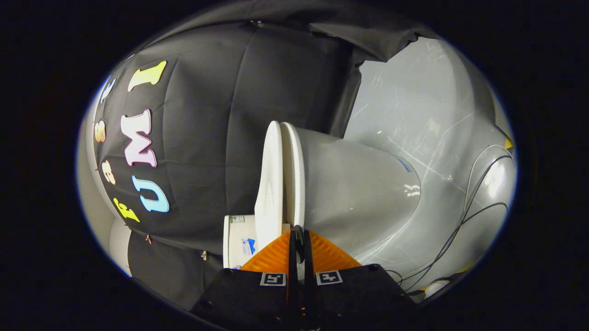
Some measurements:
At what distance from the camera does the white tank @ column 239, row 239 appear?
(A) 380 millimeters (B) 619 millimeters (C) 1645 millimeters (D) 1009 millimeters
(A) 380 millimeters
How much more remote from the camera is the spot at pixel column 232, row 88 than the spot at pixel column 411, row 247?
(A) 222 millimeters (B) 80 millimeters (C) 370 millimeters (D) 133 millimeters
(A) 222 millimeters
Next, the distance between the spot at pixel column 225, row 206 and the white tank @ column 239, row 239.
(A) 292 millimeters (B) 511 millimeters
(B) 511 millimeters
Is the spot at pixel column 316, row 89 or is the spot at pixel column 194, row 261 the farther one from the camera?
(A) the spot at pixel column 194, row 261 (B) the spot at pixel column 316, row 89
(A) the spot at pixel column 194, row 261
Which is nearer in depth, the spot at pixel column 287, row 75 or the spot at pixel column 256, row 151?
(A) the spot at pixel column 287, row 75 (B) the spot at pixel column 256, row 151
(A) the spot at pixel column 287, row 75
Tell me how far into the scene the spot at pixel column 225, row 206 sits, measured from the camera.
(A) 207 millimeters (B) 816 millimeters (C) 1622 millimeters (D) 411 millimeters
(B) 816 millimeters
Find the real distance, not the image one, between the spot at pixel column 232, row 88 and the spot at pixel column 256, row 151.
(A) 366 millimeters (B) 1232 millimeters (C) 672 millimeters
(A) 366 millimeters
